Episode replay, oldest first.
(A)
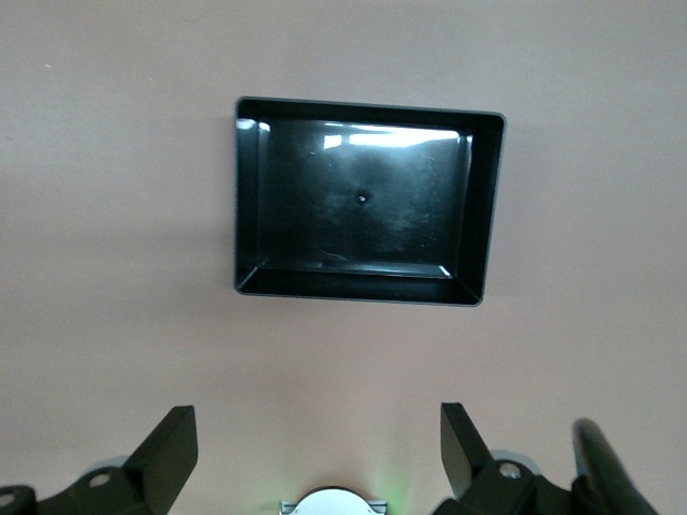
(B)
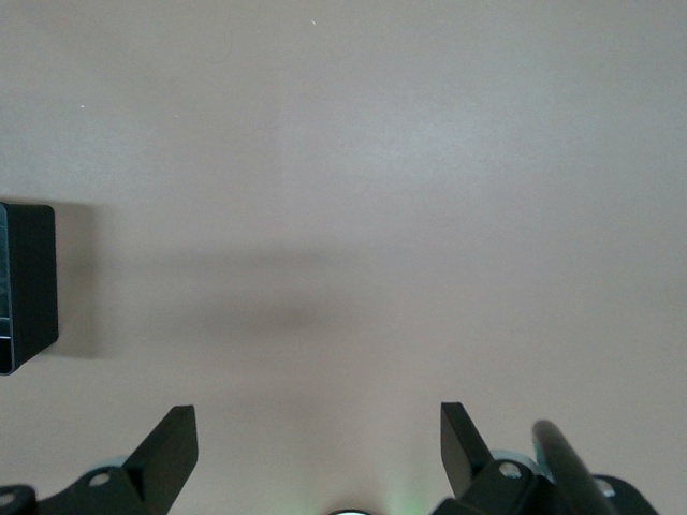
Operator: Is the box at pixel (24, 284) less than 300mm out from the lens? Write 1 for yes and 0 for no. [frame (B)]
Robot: 0
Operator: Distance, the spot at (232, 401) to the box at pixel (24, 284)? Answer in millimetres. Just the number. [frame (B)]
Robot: 348
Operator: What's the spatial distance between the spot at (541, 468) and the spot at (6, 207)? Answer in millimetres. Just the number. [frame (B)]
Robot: 654
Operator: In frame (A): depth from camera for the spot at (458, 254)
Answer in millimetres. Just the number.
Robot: 624
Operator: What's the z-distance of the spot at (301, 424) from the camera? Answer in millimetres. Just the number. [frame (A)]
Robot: 689
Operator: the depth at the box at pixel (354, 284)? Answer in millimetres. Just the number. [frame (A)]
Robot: 594
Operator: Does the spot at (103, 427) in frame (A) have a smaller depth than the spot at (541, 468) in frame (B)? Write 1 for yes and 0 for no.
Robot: 0
